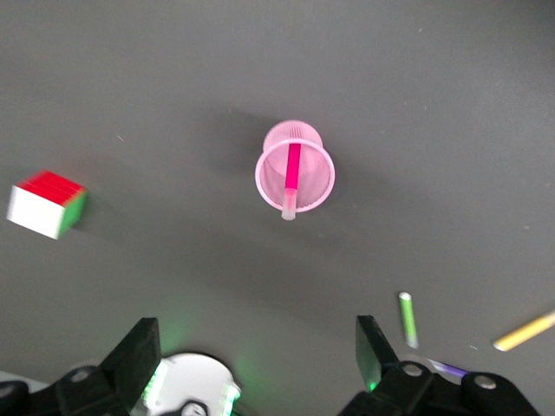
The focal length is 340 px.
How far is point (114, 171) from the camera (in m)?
0.481
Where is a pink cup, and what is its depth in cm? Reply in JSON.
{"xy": [316, 171], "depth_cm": 43.4}
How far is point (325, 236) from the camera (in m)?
0.529
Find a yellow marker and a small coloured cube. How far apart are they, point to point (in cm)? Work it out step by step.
Yellow marker: at (506, 344), depth ≈ 62.8 cm
Small coloured cube: at (47, 203), depth ≈ 44.3 cm
Offset in the image plane ≈ 78.1 cm
Depth offset = 62.8 - 44.3 = 18.5 cm
Straight-line distance = √(offset in the image plane² + depth offset²) = √(78.1² + 18.5²) = 80.3 cm
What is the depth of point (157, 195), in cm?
49.9
